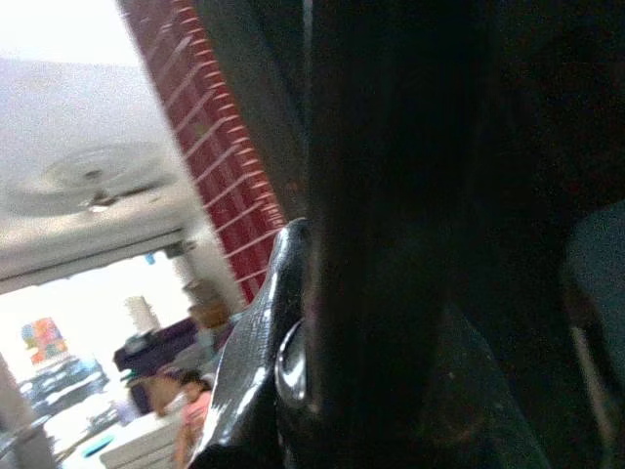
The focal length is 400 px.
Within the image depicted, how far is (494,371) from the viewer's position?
6.7 centimetres

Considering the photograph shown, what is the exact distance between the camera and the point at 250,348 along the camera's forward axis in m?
0.064

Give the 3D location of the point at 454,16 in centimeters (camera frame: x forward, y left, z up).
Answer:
(4.6, -1.6, 2.6)

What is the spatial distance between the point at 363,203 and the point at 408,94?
1.5cm

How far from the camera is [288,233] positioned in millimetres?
83

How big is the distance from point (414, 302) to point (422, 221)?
12mm

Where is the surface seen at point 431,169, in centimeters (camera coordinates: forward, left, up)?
(5.0, -1.4, 0.8)

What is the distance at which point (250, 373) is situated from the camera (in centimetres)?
6.1

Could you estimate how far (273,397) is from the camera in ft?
0.196

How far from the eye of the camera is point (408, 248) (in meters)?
0.053

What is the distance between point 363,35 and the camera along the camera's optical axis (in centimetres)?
4.6

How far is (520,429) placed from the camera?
6.2cm

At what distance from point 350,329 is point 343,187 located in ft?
0.068

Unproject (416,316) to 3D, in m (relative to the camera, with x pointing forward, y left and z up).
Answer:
(0.056, -0.014, -0.011)

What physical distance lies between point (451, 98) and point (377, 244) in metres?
0.021

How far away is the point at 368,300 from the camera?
0.056 metres

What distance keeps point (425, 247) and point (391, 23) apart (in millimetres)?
28
